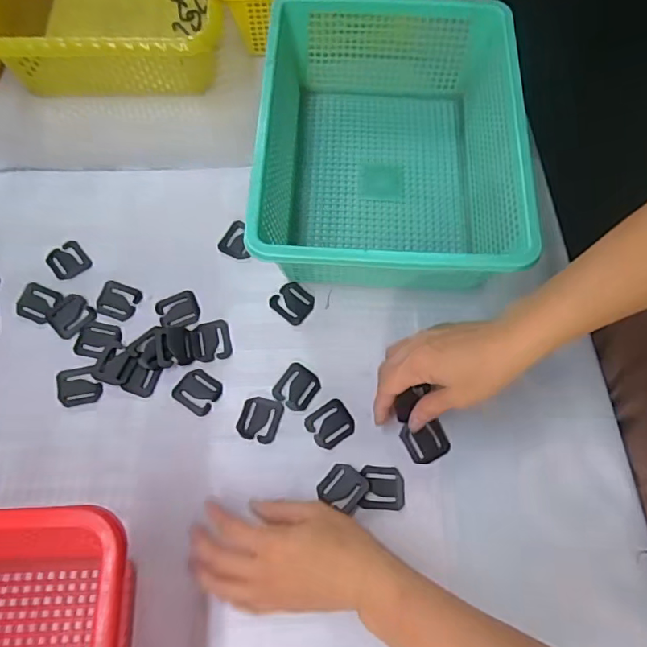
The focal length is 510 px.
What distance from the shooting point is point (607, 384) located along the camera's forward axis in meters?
0.47

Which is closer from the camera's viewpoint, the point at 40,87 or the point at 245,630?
the point at 245,630

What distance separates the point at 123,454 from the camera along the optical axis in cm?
44.0

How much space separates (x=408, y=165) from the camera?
1.820 ft

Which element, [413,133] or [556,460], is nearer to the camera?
[556,460]

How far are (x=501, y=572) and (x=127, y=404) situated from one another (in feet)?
1.14

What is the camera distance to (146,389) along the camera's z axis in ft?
1.52

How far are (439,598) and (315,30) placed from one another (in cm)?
52.7

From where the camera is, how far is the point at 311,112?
58.3cm

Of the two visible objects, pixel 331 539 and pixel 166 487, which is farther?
pixel 166 487

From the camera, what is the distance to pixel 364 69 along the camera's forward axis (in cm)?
57.0

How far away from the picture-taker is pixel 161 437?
0.45 metres

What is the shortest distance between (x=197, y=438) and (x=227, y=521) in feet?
0.30

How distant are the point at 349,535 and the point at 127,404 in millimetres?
232

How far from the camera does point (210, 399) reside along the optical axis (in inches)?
18.18

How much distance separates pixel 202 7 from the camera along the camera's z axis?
2.107 feet

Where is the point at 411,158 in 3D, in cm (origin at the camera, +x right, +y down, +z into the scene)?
(9.6, -18.0, 55.8)

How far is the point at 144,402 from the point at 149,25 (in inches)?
19.26

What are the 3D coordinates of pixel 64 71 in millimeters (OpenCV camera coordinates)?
(-271, -265, 536)

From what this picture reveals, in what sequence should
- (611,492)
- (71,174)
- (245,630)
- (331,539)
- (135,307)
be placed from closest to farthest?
(331,539), (245,630), (611,492), (135,307), (71,174)

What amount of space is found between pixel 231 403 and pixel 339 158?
0.29m

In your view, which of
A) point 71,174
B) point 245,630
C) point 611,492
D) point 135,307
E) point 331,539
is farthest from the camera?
point 71,174

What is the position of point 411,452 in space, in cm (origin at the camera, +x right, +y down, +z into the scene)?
(7.7, 11.2, 44.5)
